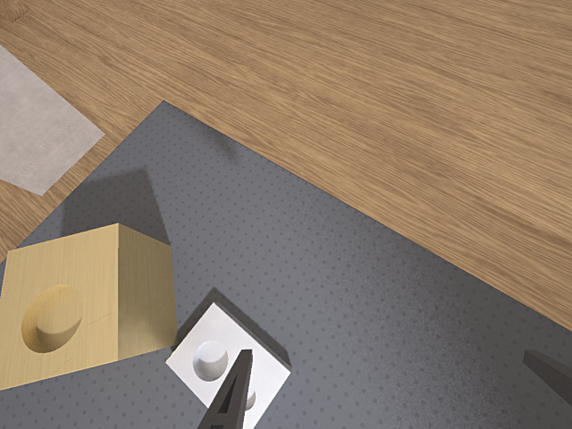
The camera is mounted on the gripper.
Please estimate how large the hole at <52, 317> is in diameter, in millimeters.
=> approx. 41 mm
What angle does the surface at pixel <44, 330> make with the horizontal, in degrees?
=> approx. 0 degrees
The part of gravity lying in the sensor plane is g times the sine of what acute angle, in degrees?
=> approx. 21 degrees
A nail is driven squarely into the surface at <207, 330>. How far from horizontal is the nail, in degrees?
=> approx. 90 degrees
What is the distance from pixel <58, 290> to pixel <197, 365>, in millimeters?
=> approx. 116 mm
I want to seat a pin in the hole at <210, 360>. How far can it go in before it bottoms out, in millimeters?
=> approx. 12 mm
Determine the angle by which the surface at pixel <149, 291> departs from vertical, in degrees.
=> approx. 0 degrees
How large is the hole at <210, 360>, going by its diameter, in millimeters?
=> approx. 29 mm
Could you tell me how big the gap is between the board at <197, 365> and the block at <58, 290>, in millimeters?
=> approx. 5 mm
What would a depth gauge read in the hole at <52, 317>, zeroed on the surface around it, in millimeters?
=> approx. 10 mm
